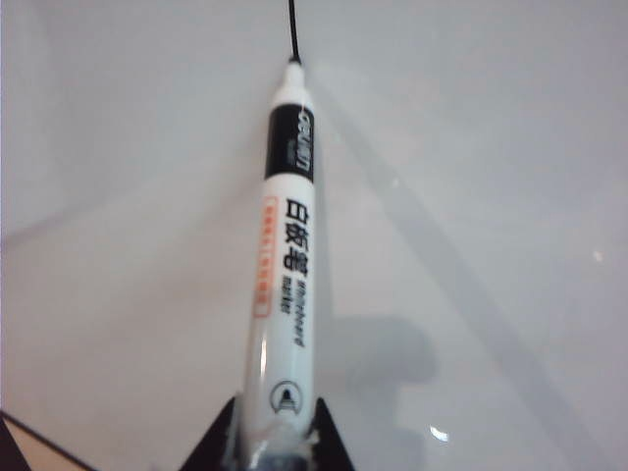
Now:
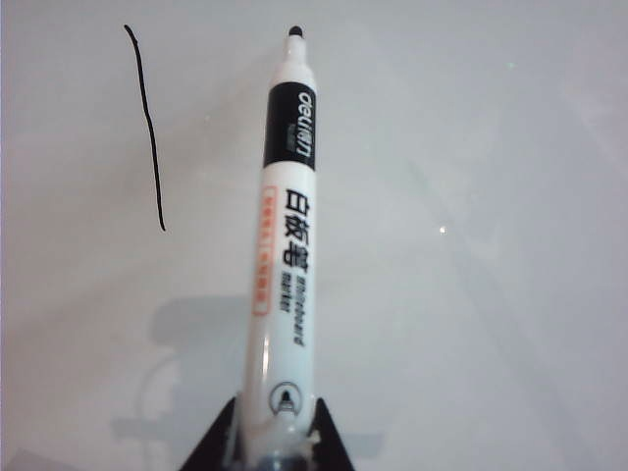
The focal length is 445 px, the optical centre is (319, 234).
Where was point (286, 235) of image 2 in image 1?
moved
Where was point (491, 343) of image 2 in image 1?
out of view
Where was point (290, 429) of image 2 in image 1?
moved
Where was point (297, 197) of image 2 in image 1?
moved
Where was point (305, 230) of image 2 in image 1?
moved
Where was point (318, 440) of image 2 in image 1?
on the gripper
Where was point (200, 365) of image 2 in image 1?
[340, 394]
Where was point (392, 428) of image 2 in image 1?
out of view
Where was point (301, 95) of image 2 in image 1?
moved
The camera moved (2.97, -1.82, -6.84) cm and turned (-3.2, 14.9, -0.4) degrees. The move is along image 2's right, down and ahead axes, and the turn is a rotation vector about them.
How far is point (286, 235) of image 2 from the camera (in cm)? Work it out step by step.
Match in image 1: it moved, so can't triangulate
Estimated depth ≈ 10.8 cm
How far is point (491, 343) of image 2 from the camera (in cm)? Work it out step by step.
Match in image 1: out of view, so can't triangulate
Estimated depth ≈ 25.3 cm
